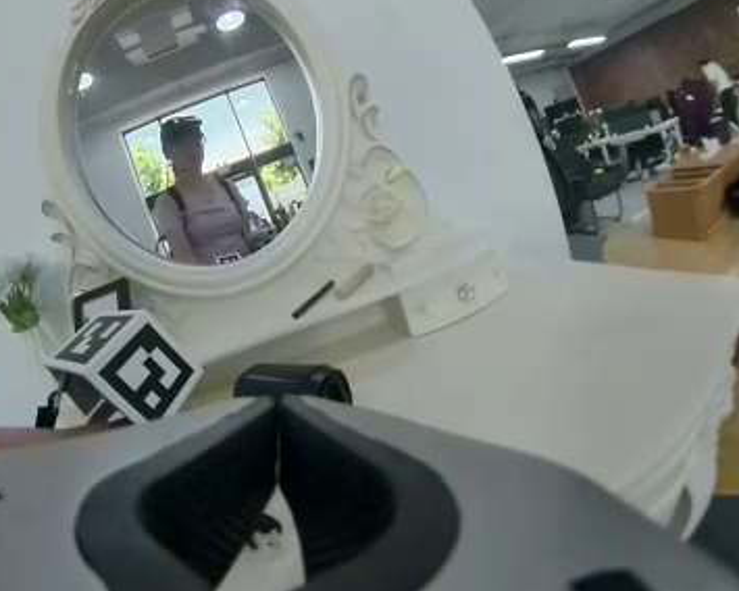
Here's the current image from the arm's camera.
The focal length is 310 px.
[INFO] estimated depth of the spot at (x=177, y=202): 445 millimeters.
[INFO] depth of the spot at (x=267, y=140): 475 millimeters.
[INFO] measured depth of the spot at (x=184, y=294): 446 millimeters.
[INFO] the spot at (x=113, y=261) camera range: 395 millimeters.
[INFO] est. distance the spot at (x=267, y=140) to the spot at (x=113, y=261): 339 millimeters.
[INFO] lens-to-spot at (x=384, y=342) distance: 489 millimeters.
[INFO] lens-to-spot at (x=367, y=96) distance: 478 millimeters.
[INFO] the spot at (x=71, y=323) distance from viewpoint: 393 millimeters.
